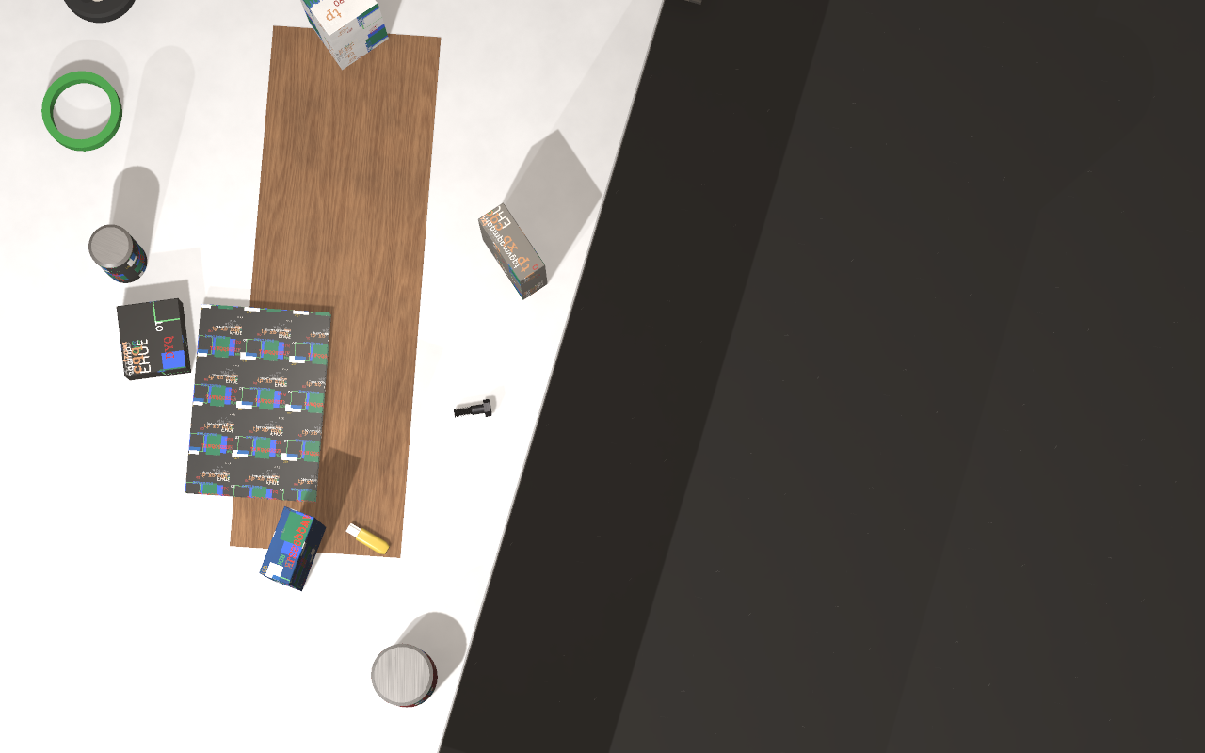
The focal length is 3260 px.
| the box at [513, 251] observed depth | 3.88 m |
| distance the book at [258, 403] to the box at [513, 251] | 0.38 m |
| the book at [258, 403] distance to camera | 4.00 m |
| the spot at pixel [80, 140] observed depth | 4.04 m |
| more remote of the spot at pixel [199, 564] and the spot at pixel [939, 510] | the spot at pixel [939, 510] |
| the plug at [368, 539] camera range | 3.99 m |
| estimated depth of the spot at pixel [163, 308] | 3.99 m |
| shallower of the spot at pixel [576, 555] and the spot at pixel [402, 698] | the spot at pixel [402, 698] |
